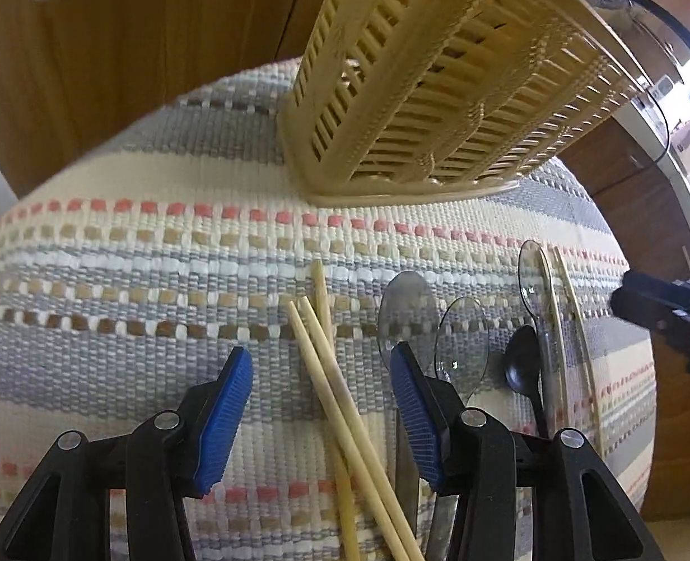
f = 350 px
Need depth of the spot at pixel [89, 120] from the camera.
Looking through the camera, the spot at pixel [89, 120] is about 11.4 inches away.
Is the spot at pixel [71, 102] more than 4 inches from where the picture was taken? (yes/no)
Yes
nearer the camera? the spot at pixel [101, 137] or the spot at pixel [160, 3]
Between the spot at pixel [101, 137] and the spot at pixel [160, 3], the lens is nearest to the spot at pixel [160, 3].
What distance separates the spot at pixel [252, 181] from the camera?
The distance between the lens and the spot at pixel [252, 181] is 6.4 inches.
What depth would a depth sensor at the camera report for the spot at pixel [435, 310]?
The scene depth at the spot at pixel [435, 310] is 7.0 inches.
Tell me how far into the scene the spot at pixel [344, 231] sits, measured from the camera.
The camera sees the spot at pixel [344, 231] at a depth of 6.8 inches.
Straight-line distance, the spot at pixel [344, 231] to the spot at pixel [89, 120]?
A straight line from the spot at pixel [344, 231] to the spot at pixel [89, 120] would be 14.2 inches long.
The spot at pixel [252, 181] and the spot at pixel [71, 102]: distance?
The direct distance between the spot at pixel [252, 181] and the spot at pixel [71, 102] works out to 12.3 inches.
